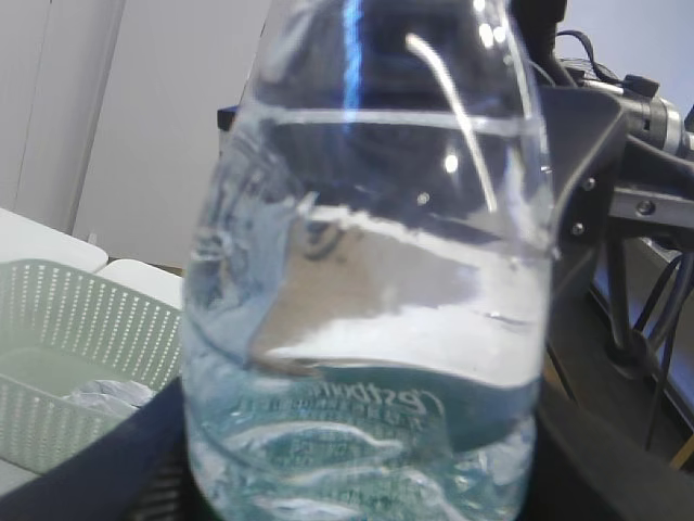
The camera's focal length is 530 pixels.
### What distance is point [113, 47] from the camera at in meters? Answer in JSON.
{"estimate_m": 1.72}

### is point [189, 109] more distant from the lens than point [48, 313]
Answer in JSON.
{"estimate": true}

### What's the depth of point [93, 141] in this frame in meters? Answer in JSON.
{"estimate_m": 1.81}

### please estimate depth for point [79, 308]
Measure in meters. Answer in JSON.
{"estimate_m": 0.54}

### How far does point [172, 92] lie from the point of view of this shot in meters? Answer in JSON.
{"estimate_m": 1.75}

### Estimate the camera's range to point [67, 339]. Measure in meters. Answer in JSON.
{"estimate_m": 0.54}

